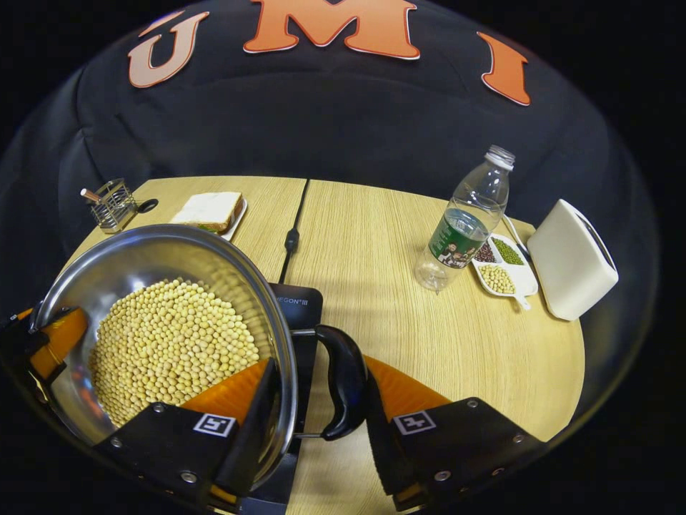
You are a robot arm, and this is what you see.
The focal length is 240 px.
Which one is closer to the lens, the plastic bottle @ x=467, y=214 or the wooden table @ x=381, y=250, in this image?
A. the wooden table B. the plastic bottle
B
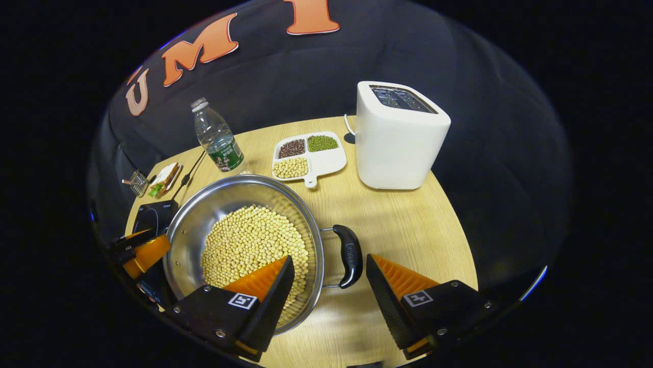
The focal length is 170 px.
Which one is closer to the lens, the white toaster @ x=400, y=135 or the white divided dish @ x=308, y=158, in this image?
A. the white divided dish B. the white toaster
B
